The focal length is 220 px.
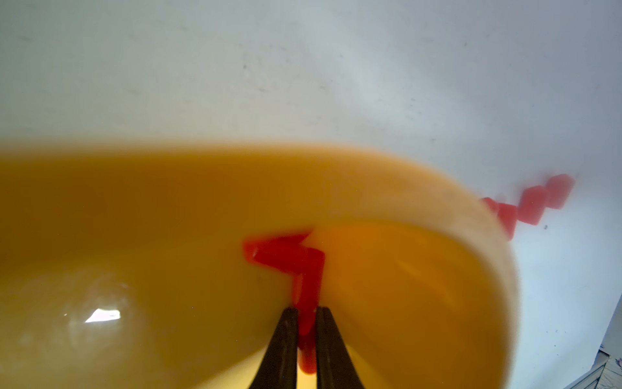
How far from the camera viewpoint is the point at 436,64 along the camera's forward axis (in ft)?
0.30

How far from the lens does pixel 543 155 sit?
14.0cm

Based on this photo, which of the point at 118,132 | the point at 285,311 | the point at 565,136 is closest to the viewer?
the point at 118,132

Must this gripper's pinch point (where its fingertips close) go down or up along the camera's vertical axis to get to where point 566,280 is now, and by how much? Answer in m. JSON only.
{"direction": "down", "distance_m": 0.029}

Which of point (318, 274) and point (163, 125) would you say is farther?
point (318, 274)

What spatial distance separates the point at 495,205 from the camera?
0.13 m

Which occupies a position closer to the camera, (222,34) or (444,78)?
(222,34)

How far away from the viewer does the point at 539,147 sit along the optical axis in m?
0.14

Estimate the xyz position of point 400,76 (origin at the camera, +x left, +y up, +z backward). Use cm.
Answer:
(-3.6, 4.3, -8.6)

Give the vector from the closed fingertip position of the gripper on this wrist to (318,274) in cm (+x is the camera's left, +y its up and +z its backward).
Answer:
(-0.4, 1.6, -0.1)

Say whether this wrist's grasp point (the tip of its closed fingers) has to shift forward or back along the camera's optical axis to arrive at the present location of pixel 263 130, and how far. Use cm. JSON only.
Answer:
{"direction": "back", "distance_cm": 2.3}

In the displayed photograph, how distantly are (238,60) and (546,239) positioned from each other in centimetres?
24.3

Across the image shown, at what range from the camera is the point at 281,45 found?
2.67 inches

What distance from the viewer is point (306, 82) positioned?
2.88 inches

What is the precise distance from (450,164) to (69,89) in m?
0.14

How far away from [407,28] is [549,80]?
0.358 ft

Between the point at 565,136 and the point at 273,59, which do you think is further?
the point at 565,136

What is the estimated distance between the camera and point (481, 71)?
4.03 inches

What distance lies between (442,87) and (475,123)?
0.03 m

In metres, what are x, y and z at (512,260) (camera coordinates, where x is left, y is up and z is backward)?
(-0.148, -0.047, -0.158)

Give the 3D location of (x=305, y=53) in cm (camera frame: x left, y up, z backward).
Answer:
(0.1, 4.2, -7.1)

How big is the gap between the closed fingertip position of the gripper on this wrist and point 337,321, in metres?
0.02

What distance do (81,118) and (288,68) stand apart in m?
0.06

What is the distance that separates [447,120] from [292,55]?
7.7cm

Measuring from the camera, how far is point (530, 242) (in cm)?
16.1

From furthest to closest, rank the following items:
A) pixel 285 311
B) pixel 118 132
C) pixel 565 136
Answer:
pixel 565 136 → pixel 285 311 → pixel 118 132

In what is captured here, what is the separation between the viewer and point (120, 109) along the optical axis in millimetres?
58
